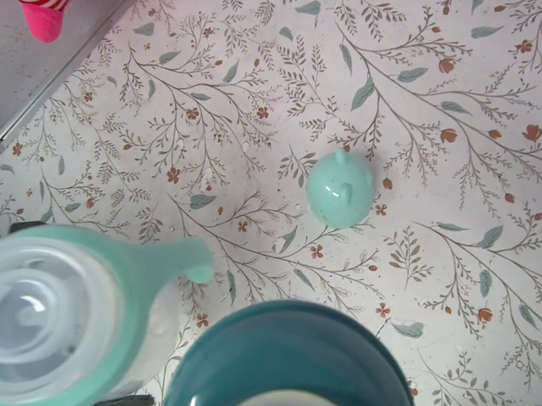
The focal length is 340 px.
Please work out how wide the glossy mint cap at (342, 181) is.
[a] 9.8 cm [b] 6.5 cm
[b]
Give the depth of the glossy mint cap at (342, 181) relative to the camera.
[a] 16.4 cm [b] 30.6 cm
[b]
